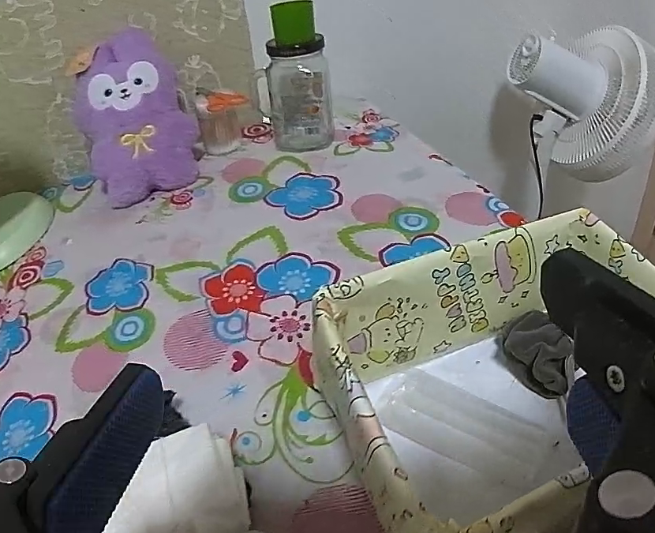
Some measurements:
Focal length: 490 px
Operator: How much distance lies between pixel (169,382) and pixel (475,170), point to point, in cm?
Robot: about 77.3 cm
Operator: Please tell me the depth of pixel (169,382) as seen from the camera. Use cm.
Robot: about 34.5 cm
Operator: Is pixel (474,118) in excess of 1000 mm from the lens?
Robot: no
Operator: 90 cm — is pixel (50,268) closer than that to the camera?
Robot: yes
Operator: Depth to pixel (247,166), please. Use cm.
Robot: about 59.2 cm
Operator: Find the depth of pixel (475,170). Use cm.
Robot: about 93.4 cm
